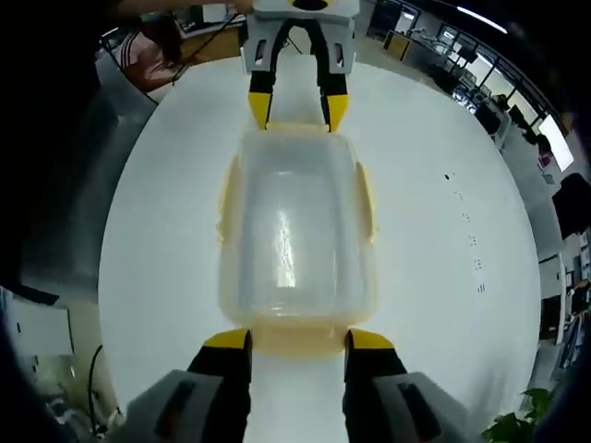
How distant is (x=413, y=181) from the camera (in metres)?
0.254

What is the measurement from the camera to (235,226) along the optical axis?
0.202m

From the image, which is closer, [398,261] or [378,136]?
[398,261]

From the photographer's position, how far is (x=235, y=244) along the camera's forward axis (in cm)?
19.9

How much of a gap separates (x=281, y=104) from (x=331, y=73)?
0.611 feet

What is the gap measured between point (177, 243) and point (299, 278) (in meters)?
0.144

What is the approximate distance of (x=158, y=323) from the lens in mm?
162

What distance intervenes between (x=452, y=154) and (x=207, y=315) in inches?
21.17

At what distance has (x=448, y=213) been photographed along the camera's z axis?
0.244m

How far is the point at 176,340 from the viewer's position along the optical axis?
160mm

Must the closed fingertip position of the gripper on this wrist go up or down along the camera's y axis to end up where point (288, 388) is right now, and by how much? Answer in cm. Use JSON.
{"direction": "down", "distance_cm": 10.0}

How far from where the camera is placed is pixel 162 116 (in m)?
0.264

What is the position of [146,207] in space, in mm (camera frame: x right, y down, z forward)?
(-204, -42, 203)

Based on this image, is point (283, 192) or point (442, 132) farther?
point (442, 132)

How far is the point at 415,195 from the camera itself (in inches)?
9.66

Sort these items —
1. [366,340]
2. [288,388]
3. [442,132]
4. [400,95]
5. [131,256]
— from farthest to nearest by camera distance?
[400,95] → [442,132] → [131,256] → [288,388] → [366,340]

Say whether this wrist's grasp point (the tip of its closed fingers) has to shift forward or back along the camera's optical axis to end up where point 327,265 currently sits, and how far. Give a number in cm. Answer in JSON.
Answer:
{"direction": "forward", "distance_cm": 7.4}

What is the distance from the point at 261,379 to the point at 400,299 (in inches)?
6.96

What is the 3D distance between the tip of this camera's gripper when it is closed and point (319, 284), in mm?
68

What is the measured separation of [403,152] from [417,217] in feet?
0.407

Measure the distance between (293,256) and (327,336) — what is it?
4.07 inches

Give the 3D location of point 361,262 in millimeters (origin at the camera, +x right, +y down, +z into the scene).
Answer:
(71, 27, 206)

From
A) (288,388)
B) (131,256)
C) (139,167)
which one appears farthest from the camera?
(139,167)

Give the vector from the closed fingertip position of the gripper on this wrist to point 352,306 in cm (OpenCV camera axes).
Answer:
(4.7, 1.7, 6.2)

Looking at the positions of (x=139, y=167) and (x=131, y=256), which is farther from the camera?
(x=139, y=167)

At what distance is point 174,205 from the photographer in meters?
0.208

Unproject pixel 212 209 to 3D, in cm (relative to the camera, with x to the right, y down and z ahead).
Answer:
(-9.8, -3.2, 21.0)
